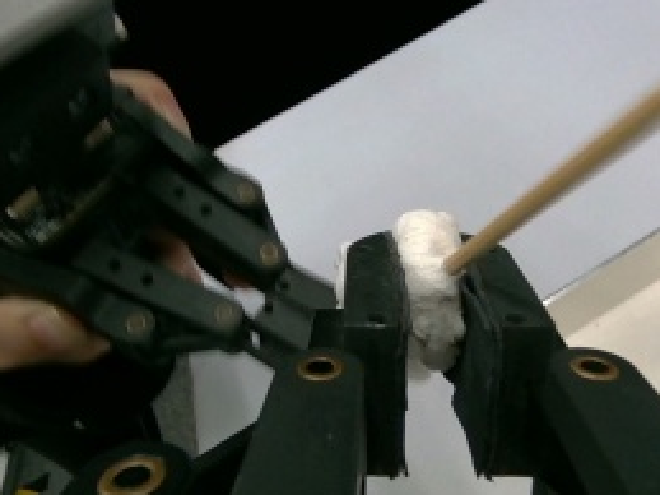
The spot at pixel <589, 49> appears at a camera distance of 35.0 cm.
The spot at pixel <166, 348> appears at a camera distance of 15.7 cm.
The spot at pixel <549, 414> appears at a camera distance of 6.5 cm.
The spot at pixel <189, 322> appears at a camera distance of 15.2 cm.
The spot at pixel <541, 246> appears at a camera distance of 25.0 cm.
